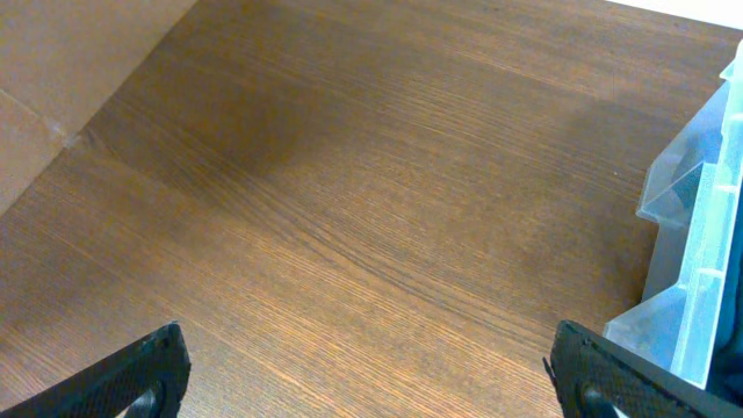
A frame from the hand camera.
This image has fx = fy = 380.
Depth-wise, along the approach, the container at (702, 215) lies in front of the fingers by 108 millimeters.
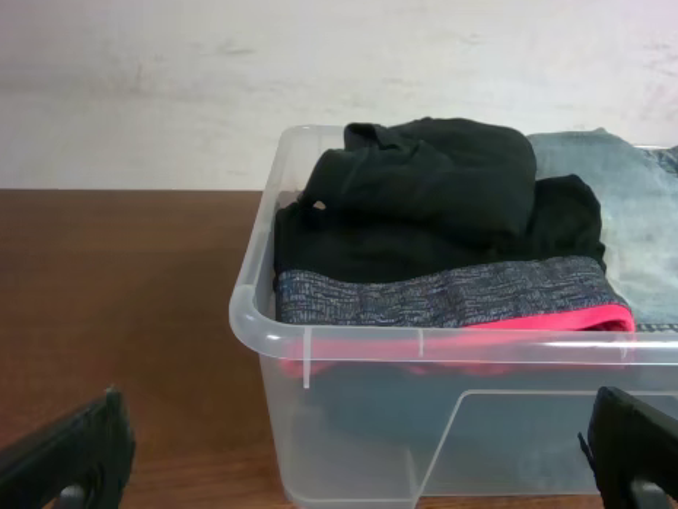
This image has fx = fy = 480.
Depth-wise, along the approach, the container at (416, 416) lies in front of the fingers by 86 millimeters.
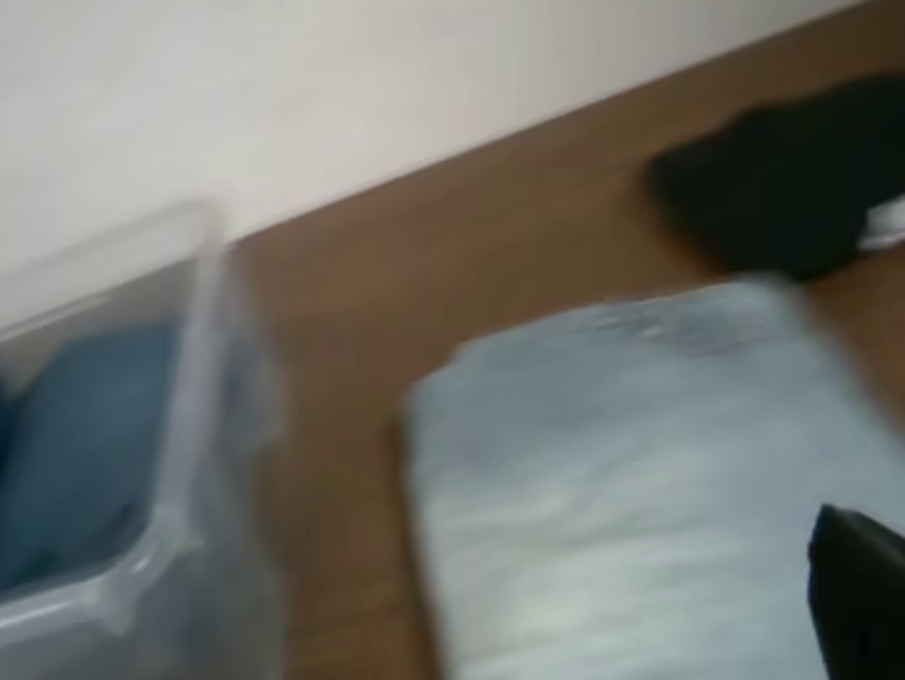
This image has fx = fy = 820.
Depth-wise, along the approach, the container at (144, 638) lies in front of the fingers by 148 millimeters.
